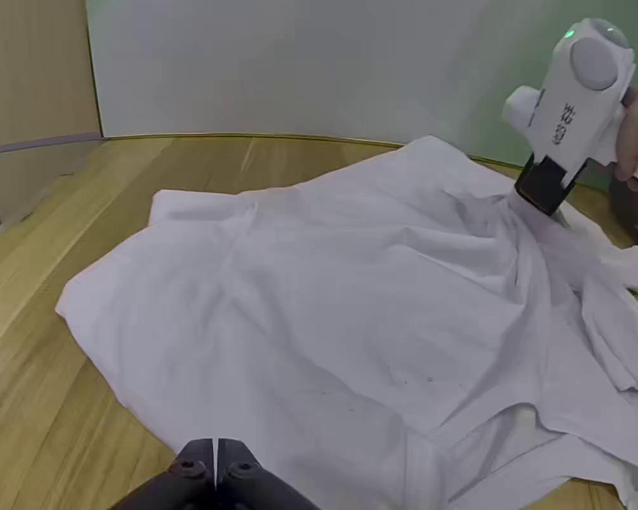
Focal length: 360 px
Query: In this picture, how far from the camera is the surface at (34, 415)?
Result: 146 mm
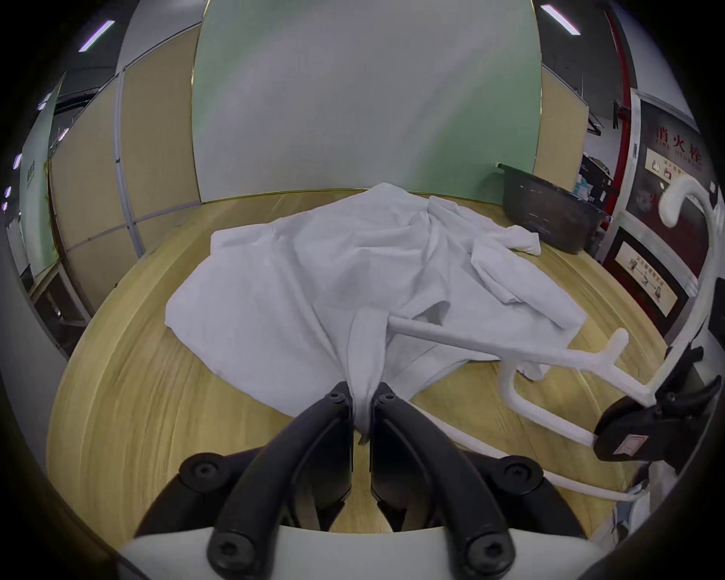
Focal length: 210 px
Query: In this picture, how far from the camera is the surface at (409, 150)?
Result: 518 mm
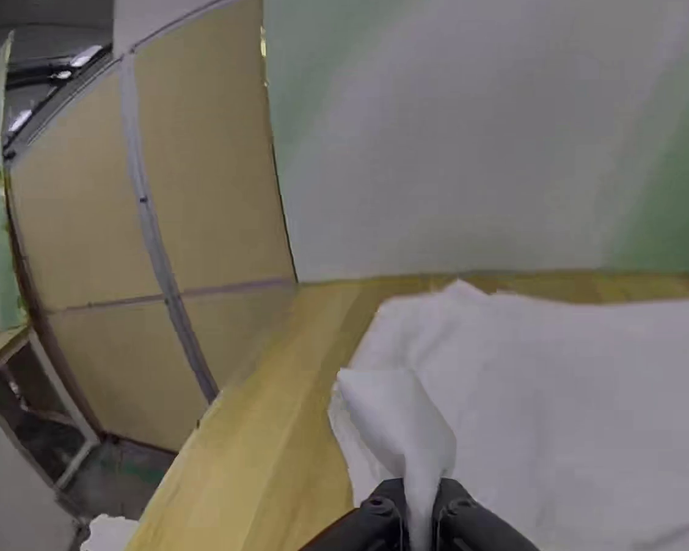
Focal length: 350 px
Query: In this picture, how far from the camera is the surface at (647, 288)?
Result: 478 mm
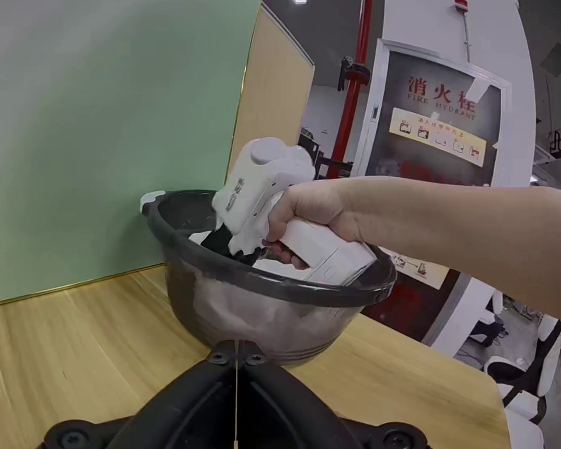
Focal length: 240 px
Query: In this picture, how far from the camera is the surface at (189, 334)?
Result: 277 mm
